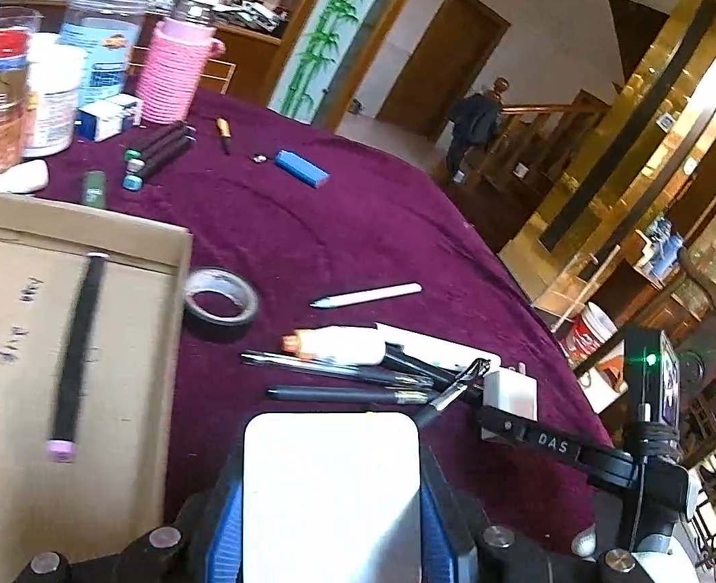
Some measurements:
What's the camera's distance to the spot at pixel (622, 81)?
4053 mm.

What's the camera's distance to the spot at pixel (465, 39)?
4261 mm.

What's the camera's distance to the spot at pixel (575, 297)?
2159 mm.

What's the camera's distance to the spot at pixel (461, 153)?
3220 mm.

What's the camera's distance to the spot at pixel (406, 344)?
343 mm.

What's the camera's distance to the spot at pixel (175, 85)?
445 mm.

